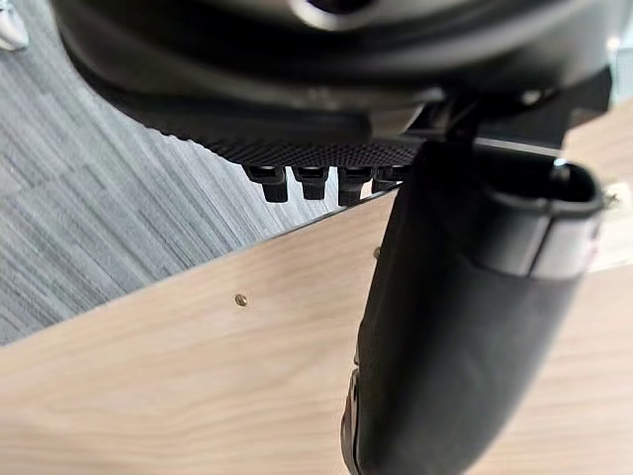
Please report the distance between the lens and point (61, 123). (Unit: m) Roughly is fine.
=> 0.74m
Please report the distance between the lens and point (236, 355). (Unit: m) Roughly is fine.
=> 0.22m
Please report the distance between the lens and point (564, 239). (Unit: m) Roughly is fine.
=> 0.04m
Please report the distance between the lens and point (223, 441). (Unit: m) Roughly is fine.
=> 0.25m
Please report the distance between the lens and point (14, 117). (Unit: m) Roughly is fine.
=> 0.65m
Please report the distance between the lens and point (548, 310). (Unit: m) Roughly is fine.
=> 0.05m
